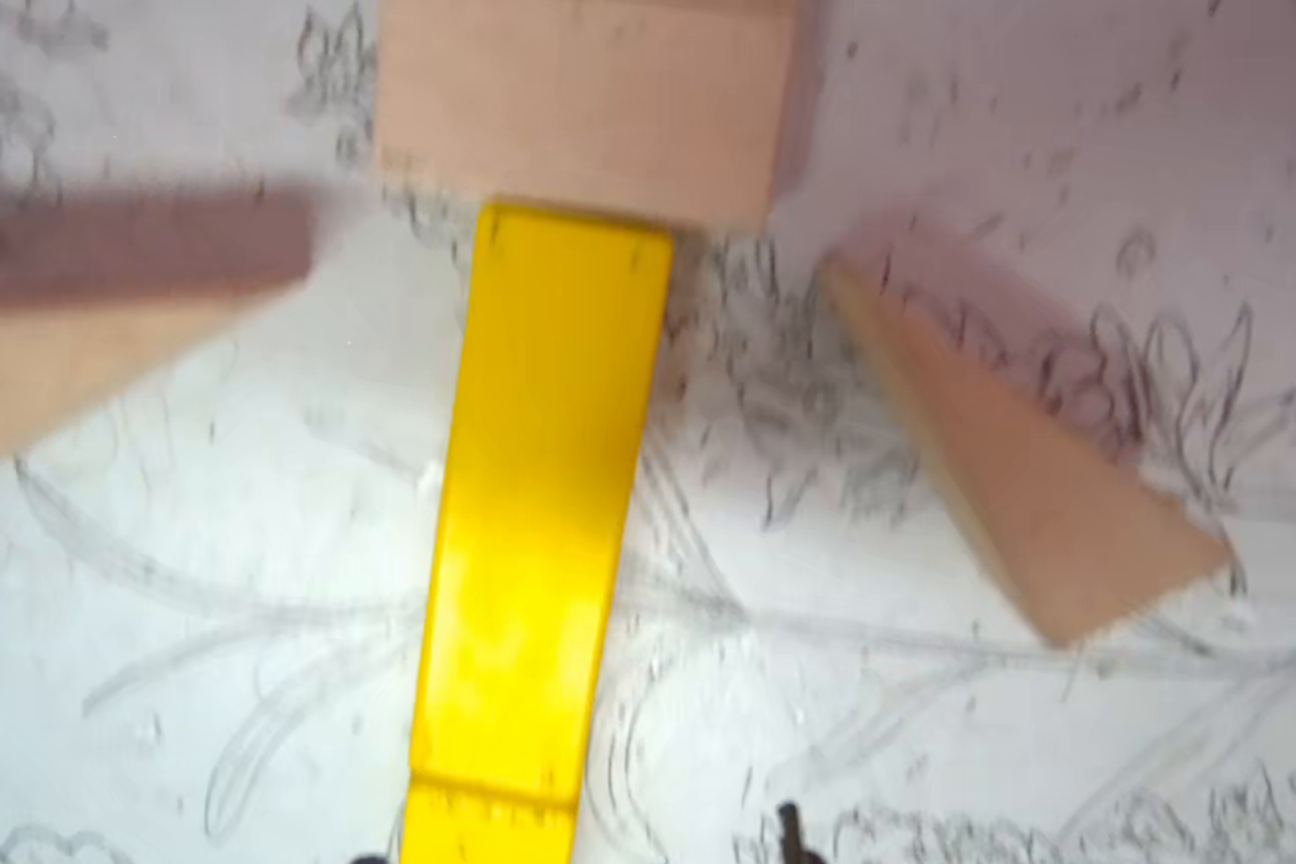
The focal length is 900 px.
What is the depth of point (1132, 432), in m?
0.151
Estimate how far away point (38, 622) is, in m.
0.171
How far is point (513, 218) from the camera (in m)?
0.136
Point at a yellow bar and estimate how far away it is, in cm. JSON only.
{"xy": [563, 271], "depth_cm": 13.7}
